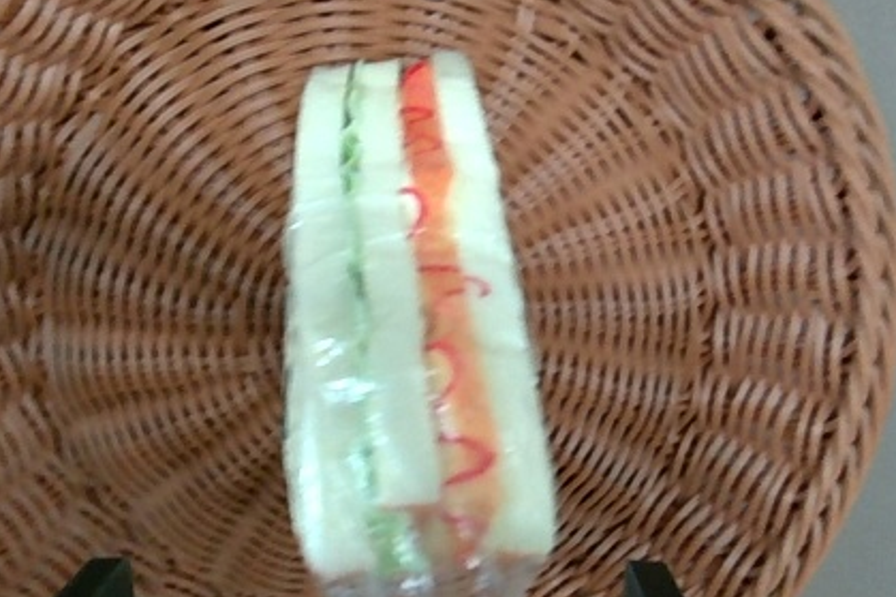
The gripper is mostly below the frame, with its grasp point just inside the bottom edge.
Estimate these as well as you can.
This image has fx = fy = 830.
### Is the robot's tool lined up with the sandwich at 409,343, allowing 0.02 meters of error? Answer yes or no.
no

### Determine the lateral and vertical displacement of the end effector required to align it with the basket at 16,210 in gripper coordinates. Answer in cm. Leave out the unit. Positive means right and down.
[-11.8, -6.7]

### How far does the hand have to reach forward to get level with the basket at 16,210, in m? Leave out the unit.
0.100

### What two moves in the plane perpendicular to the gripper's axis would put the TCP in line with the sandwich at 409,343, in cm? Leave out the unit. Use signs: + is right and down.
[0.5, -4.3]

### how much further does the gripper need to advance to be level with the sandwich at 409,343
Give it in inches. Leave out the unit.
0.7

